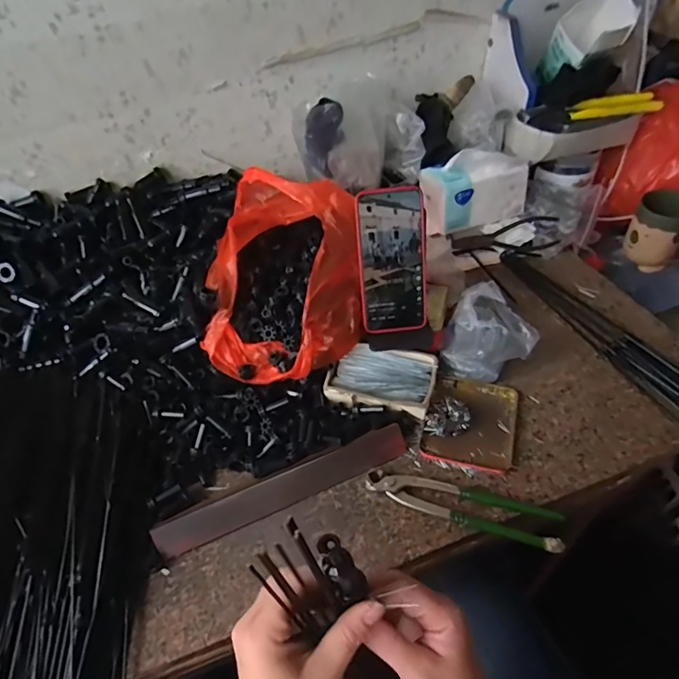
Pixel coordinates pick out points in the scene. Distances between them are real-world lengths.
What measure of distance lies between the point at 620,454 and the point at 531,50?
0.693 metres

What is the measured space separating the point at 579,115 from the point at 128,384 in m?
0.778

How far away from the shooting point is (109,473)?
480mm

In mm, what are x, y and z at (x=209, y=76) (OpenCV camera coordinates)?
(-190, -377, 730)

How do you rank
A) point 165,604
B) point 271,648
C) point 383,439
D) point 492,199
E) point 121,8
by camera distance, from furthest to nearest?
point 492,199, point 121,8, point 383,439, point 165,604, point 271,648

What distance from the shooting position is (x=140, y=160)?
0.766 meters

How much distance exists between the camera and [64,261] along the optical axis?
0.701m

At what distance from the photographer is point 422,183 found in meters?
0.789

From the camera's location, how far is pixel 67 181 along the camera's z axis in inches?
29.41

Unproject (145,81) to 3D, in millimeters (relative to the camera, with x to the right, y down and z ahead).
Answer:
(-275, -360, 708)

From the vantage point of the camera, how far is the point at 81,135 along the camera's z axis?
71.7cm

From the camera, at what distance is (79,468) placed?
48.5cm

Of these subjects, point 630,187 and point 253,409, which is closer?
point 253,409

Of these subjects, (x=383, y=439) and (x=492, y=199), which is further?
(x=492, y=199)

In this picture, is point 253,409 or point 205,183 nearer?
point 253,409

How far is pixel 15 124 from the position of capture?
2.228ft

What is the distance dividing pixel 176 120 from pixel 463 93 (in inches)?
17.88

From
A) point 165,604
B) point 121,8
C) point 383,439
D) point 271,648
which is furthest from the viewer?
point 121,8

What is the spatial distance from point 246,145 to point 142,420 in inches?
19.33

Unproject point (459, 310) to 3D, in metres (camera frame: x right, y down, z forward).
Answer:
(0.155, -0.034, 0.624)

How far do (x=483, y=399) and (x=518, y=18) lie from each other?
0.647m

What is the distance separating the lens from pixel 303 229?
2.240ft

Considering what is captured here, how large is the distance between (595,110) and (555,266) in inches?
9.95
